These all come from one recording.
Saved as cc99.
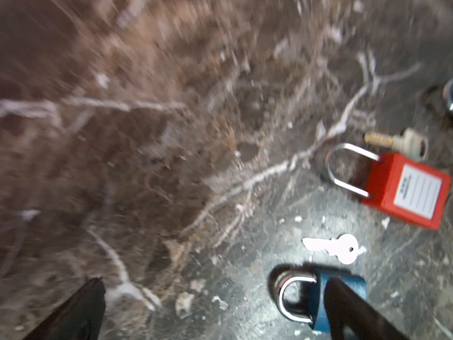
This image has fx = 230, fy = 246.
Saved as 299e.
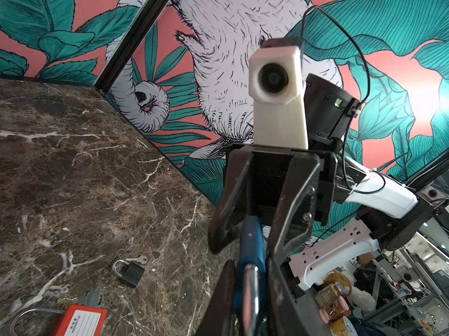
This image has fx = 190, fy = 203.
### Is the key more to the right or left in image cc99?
right

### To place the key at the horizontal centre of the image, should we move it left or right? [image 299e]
right

